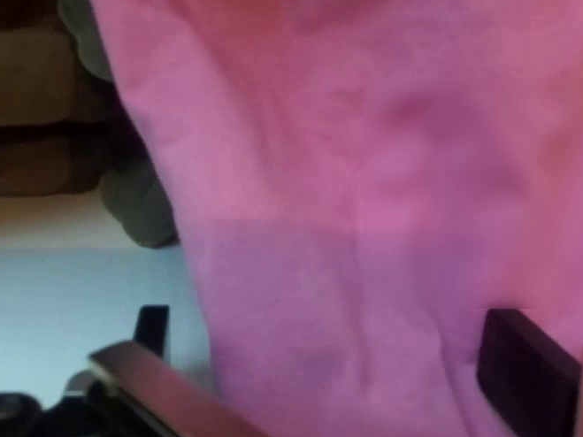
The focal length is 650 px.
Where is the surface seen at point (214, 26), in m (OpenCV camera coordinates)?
(-0.019, -0.046, 0.156)

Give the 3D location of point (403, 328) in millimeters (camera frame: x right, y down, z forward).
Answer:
(26, 26, 159)

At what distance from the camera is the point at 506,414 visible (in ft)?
0.511

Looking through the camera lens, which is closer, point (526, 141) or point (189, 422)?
point (189, 422)

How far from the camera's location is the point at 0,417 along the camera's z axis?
0.314ft

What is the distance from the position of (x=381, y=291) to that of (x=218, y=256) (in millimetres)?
43

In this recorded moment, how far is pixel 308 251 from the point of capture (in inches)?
5.97

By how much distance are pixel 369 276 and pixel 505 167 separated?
41 millimetres

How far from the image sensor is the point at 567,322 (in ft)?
0.536

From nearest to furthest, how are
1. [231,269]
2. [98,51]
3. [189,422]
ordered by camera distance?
1. [189,422]
2. [231,269]
3. [98,51]

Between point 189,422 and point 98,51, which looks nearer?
point 189,422

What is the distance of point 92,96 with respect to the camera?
185 mm

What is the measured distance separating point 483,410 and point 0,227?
0.145 metres

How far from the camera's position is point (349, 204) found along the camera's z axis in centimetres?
16.4

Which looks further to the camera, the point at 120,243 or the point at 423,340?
the point at 120,243

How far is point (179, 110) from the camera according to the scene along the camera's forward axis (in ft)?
0.483

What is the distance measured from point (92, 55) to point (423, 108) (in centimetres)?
8.8

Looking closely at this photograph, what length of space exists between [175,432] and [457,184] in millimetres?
101

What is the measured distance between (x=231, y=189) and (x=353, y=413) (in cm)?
5.7

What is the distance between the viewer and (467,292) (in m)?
0.162

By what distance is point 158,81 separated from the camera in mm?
148

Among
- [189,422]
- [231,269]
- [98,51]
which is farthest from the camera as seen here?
[98,51]

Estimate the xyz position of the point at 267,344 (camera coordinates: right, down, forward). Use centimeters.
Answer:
(-0.5, 2.8, 14.5)
